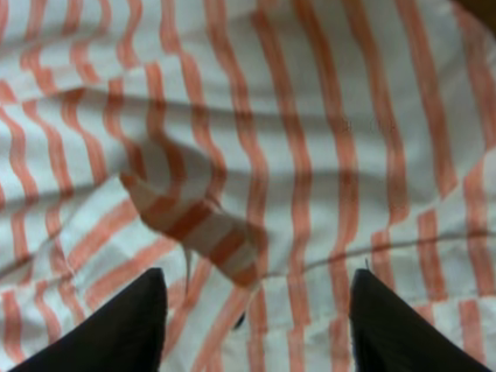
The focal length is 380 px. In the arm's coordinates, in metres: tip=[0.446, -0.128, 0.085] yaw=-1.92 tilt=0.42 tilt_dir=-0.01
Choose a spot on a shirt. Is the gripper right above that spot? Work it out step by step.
Shirt: pixel (238, 127)
Spot straight below the gripper: (287, 225)
Error right in the picture ≈ -0.024 m
Error up in the picture ≈ 0.049 m
Picture right, in the arm's axes = (cos(yaw), sin(yaw)) = (cos(-1.92), sin(-1.92)) = (-0.342, -0.940)
Picture up, in the arm's axes = (-sin(yaw), cos(yaw)) = (0.940, -0.342)
Move = error right × picture right + error up × picture up = -0.024 × (-0.342, -0.940) + 0.049 × (0.940, -0.342) = (0.054, 0.006) m
Goal = tip + move = (0.446, -0.128) + (0.054, 0.006) = (0.500, -0.122) m
Distance to move = √(0.054² + 0.006²) = 0.054 m
Lined up (within 0.02 m)? 0.054 ≥ 0.02, so no
